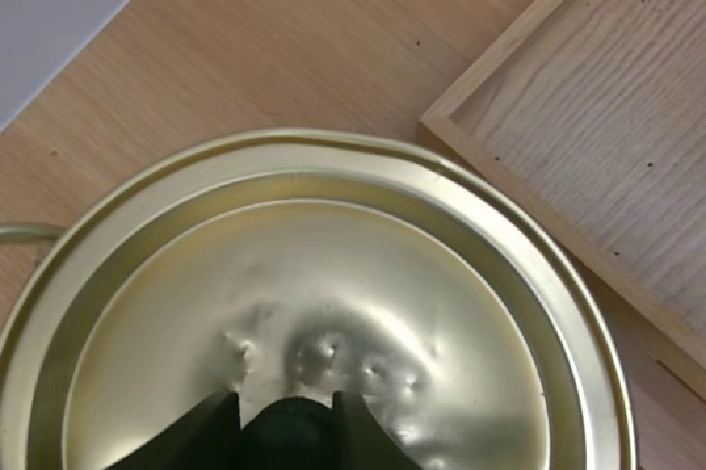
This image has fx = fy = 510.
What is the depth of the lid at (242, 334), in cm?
13.4
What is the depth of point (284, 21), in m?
0.230
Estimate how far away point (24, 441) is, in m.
0.135
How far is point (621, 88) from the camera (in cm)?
20.3
